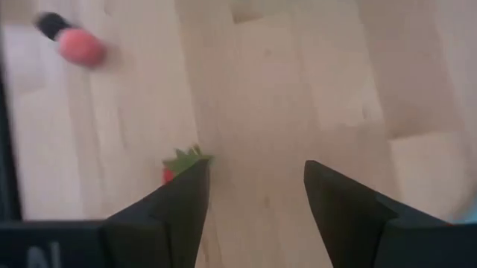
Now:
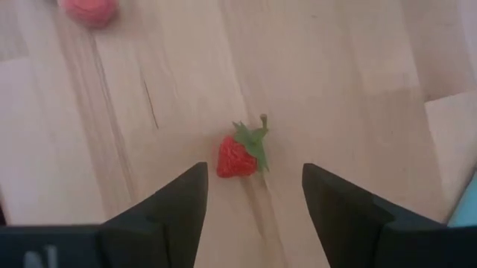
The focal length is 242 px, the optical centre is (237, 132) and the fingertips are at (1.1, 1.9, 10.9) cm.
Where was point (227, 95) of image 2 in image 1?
[183, 126]
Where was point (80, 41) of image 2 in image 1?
[78, 77]
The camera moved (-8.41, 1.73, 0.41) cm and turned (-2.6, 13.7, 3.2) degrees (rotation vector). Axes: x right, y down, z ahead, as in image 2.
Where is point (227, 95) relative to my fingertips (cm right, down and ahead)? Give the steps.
Match in image 1: (183, 126)
Lens distortion: small
Corrected for the turn = (183, 126) rotated by (2.6, -13.7, -3.2) degrees = (117, 119)
Shift in x = 117 − 227 = -110 px
Pixels from centre = 117 − 237 = -120 px
Depth = (focal length × move right − pixels from centre × move ahead) / shift = (242 × (-8.41) − (-120) × 0.41) / (-110) = (-2035.22 − (-49.2)) / (-110) = -1986.02 / (-110) = 18.1 cm
Right of the camera = (x − centre x) × depth / focal length = (227 − 237) × 18.1 / 242 = -0.7 cm
Down from the camera = (y − centre y) × depth / focal length = (95 − 132) × 18.1 / 242 = -2.8 cm
From the fingertips = (right, down, depth) − fingertips = (-0.7, -2.8, 18.1) − (1.1, 1.9, 10.9) = (-1.8, -4.7, 7.2) cm
Between the fingers? no
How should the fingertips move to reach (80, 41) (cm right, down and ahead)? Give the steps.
Match in image 1: (78, 77)
Lens distortion: small
Corrected for the turn = (78, 77) rotated by (2.6, -13.7, -3.2) degrees = (-30, 64)
Shift in x = -30 − 80 = -110 px
Pixels from centre = -30 − 237 = -267 px
Depth = (focal length × move right − pixels from centre × move ahead) / shift = (242 × (-8.41) − (-267) × 0.41) / (-110) = (-2035.22 − (-109.47)) / (-110) = -1925.75 / (-110) = 17.5 cm
Right of the camera ≈ -11.5 cm
Down from the camera ≈ -6.7 cm
From the fingertips = (right, down, depth) − fingertips = (-11.5, -6.7, 17.5) − (1.1, 1.9, 10.9) = (-12.6, -8.6, 6.6) cm
Between the fingers? no
